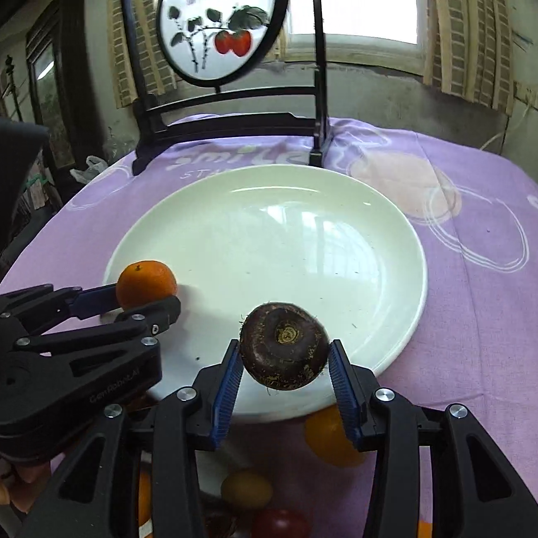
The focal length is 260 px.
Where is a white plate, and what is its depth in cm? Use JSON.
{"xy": [311, 238], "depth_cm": 22.4}
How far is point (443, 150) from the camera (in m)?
0.34
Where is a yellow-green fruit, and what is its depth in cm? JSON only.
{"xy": [246, 490], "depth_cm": 9.5}
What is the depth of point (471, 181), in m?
0.28
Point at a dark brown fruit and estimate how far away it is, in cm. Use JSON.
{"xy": [283, 348], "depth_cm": 10.7}
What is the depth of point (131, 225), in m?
0.27
